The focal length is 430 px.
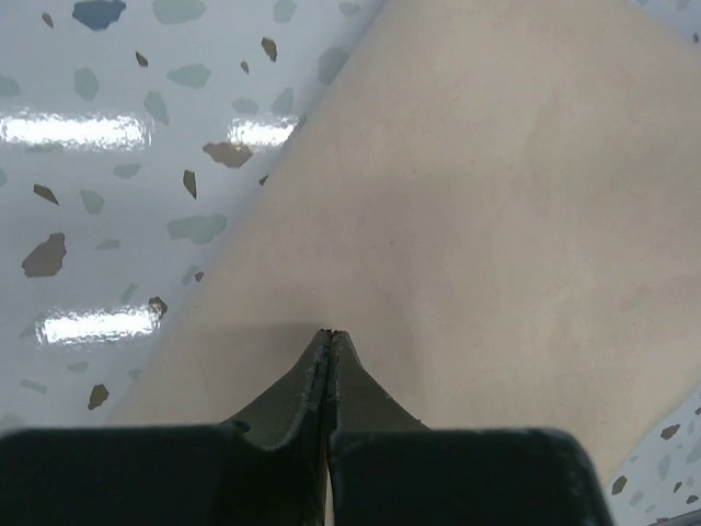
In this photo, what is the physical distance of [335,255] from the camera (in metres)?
0.175

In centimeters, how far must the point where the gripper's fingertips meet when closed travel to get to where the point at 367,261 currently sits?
4.1

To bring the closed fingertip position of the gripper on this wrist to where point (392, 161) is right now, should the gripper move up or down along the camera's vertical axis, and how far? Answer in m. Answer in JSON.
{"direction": "up", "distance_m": 0.068}

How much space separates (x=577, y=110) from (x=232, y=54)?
0.159 m

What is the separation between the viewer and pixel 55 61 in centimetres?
16.9

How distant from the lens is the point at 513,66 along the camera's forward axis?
18.7cm

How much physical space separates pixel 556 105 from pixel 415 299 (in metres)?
0.111

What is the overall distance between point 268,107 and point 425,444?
0.624 feet

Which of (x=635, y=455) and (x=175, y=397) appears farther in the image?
(x=635, y=455)

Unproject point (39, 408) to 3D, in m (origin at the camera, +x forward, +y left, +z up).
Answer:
(0.189, 0.143, -0.064)

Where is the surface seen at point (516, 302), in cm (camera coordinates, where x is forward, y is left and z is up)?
(19.7, -7.4, -1.7)

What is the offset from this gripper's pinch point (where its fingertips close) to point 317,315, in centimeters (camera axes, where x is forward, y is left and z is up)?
(2.5, 0.8, 0.5)

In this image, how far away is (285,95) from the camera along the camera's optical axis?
197 millimetres

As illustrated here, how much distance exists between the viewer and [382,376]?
18.3 cm

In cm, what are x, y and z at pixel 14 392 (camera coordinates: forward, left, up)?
(18.6, 15.1, -5.5)

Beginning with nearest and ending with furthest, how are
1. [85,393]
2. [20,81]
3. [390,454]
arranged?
[390,454], [20,81], [85,393]

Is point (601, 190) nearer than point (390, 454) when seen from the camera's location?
No

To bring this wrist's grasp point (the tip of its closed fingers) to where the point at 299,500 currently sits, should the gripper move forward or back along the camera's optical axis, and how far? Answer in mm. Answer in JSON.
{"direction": "back", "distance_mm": 95}

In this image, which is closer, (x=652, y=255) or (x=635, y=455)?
(x=652, y=255)

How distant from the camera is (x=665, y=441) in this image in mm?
322

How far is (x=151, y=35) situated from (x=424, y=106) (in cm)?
11.8

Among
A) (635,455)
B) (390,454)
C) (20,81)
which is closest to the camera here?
(390,454)

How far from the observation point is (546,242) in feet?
0.651

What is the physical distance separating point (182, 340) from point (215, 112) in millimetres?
100

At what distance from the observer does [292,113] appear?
0.199 meters

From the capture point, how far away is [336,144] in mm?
175

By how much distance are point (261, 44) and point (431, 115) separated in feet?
0.273
